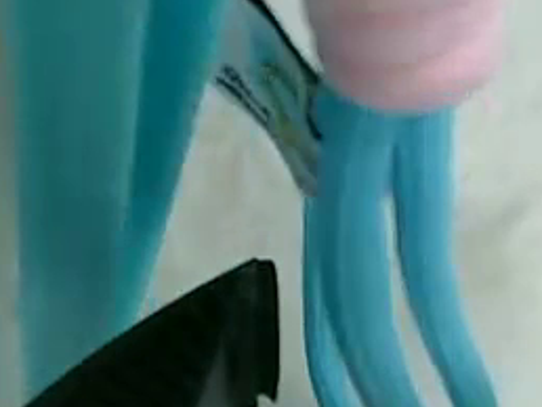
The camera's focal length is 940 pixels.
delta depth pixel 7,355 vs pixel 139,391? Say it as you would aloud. nine centimetres
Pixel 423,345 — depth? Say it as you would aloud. nineteen centimetres
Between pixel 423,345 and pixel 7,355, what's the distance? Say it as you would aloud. eight centimetres
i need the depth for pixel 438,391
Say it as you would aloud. eighteen centimetres
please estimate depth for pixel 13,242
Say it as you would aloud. twenty-one centimetres
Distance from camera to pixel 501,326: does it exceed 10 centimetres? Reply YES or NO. YES
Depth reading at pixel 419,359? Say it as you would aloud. nineteen centimetres
